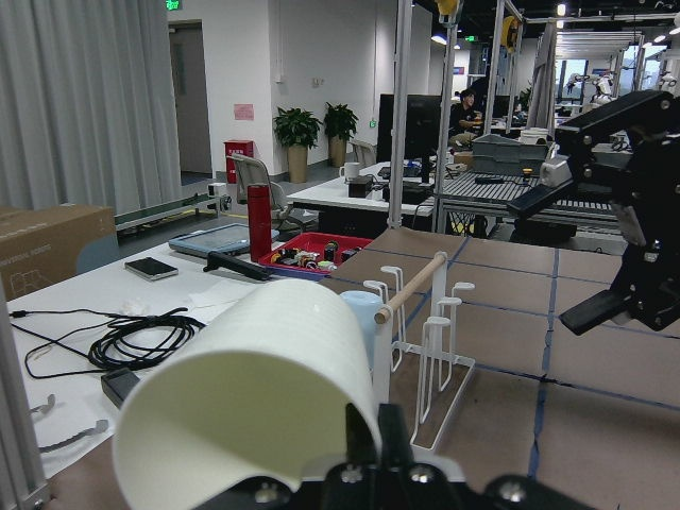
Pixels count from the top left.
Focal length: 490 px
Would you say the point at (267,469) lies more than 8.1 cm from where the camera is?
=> Yes
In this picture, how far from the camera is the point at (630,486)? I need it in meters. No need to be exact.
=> About 0.54 m
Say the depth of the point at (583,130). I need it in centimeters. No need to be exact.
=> About 28 cm
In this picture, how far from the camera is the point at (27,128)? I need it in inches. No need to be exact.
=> About 133 in
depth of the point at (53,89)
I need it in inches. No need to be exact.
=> About 138 in
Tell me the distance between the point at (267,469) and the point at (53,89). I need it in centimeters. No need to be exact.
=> About 409 cm
